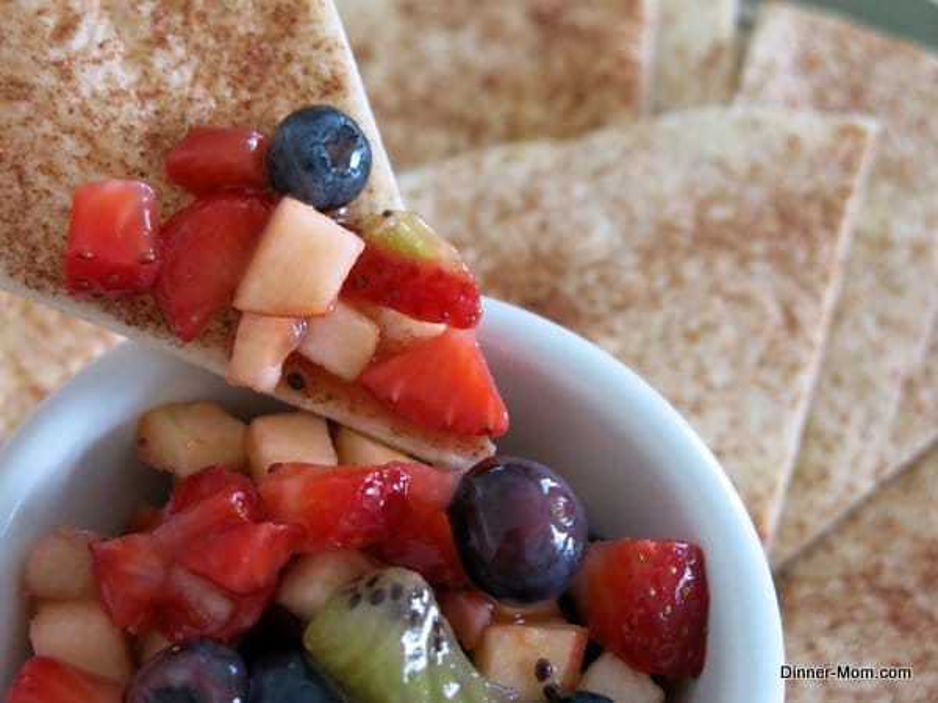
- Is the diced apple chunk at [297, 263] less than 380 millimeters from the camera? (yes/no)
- Yes
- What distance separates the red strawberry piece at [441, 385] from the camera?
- Looking through the camera, the red strawberry piece at [441, 385] is about 197 millimeters away.
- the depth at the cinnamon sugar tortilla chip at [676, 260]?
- The depth at the cinnamon sugar tortilla chip at [676, 260] is 272 millimeters.
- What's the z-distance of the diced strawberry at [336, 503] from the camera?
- The z-distance from the camera to the diced strawberry at [336, 503] is 185 millimeters.
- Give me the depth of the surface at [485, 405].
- The depth of the surface at [485, 405] is 197 millimeters.
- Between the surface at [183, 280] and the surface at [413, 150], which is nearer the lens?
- In the depth comparison of the surface at [413, 150] and the surface at [183, 280], the closer one is the surface at [183, 280].
